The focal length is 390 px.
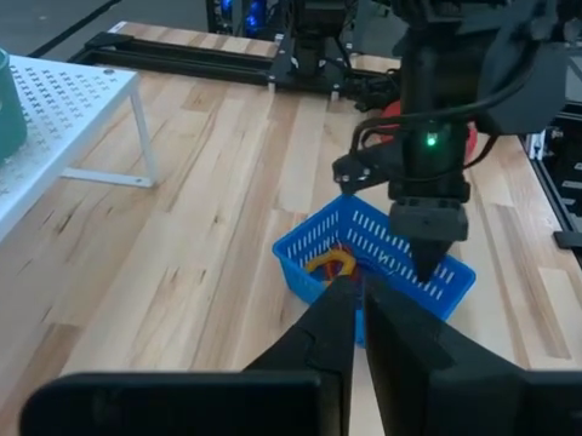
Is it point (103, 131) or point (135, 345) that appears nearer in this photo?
point (135, 345)

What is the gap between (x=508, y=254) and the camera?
0.435 m

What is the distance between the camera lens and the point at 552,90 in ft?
0.758

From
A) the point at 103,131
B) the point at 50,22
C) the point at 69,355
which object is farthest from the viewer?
the point at 50,22

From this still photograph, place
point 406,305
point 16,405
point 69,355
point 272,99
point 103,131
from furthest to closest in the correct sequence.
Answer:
point 272,99 → point 103,131 → point 69,355 → point 16,405 → point 406,305

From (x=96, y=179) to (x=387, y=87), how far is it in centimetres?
44.8

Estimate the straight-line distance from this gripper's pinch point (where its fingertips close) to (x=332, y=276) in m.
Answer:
0.296

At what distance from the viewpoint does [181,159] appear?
528 millimetres

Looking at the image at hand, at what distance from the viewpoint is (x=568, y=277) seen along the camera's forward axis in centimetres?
41.4

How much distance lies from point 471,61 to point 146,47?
64.8 cm

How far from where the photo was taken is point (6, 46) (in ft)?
8.034

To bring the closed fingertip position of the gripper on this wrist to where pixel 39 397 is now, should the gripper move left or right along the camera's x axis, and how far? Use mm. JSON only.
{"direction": "left", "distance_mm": 42}

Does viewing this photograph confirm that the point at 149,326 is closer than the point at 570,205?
Yes

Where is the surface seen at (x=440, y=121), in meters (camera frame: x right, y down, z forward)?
(0.111, -0.071, 0.282)

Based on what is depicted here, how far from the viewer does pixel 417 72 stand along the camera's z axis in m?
0.279

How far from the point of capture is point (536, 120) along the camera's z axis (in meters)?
0.236

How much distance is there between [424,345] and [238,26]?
2.608 m

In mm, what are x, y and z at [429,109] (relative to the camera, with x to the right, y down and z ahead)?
(101, -79, 279)

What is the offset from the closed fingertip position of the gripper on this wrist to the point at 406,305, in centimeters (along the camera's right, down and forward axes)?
(0.5, -0.1, -2.6)

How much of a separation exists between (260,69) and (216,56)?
9.0 cm

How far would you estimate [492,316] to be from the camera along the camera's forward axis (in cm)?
37.6

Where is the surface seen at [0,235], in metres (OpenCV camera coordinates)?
(-0.180, 0.011, 0.259)

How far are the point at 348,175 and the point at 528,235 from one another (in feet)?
0.911

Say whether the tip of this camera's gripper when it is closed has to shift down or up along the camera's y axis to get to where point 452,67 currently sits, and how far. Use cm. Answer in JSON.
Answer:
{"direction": "up", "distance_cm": 12.0}

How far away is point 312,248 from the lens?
15.57 inches

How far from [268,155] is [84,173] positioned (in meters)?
0.227
